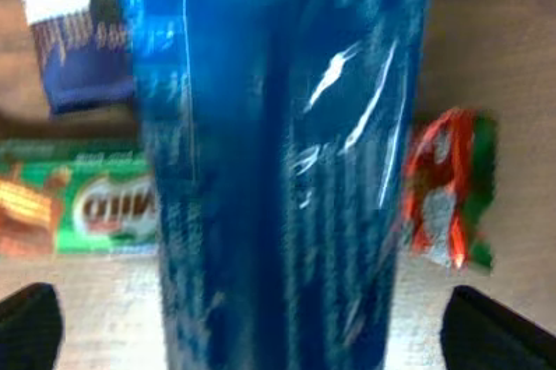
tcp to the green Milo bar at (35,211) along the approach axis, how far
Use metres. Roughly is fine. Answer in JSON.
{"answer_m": 0.02}
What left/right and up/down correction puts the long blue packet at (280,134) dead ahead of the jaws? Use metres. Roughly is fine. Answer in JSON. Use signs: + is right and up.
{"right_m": 0.01, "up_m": 0.05}
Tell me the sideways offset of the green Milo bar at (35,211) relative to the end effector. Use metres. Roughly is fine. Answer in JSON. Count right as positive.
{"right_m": -0.05}
